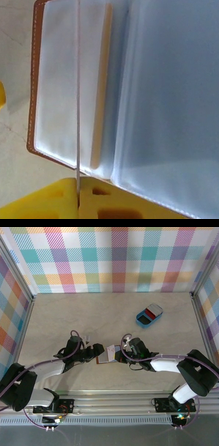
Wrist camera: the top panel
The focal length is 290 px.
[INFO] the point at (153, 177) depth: 0.128 m
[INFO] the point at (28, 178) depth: 0.206 m
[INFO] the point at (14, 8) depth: 0.219 m
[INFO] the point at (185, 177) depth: 0.119 m
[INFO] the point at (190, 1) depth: 0.116 m
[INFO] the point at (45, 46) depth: 0.174 m
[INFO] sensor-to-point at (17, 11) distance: 0.215 m
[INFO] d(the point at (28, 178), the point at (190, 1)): 0.157 m
